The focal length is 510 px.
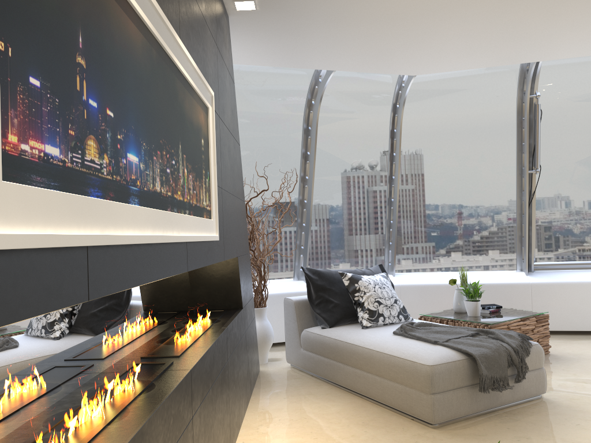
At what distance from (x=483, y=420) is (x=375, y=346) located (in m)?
0.89

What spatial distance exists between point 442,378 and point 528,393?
0.86m

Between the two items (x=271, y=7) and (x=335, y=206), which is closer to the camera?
(x=271, y=7)

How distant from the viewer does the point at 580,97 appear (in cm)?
597

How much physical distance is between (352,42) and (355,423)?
2.99 meters

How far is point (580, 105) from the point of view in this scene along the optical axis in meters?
6.00

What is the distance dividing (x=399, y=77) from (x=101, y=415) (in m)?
5.41

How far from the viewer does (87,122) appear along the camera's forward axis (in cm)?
115

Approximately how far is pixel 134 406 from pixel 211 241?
1.14 meters

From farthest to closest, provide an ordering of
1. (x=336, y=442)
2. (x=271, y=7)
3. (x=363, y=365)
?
1. (x=363, y=365)
2. (x=271, y=7)
3. (x=336, y=442)

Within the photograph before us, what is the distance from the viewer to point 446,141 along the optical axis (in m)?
6.44

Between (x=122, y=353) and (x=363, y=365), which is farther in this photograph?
(x=363, y=365)

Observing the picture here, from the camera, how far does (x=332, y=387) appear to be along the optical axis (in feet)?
14.2

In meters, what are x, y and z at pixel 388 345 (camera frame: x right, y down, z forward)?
(0.70, 0.94, 3.86)

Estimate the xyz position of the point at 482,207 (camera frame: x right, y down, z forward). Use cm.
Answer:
(240, -17, 656)

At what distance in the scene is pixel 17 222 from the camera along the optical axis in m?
0.84

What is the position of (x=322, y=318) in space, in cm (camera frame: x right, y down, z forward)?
(25, 90, 473)

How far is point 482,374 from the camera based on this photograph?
11.2 ft

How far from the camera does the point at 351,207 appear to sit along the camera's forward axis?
21.8ft

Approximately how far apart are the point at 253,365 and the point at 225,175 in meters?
1.96

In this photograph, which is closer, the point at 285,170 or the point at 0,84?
the point at 0,84

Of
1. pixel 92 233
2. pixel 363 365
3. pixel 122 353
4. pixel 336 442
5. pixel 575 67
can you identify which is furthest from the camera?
pixel 575 67

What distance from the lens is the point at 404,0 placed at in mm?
3559
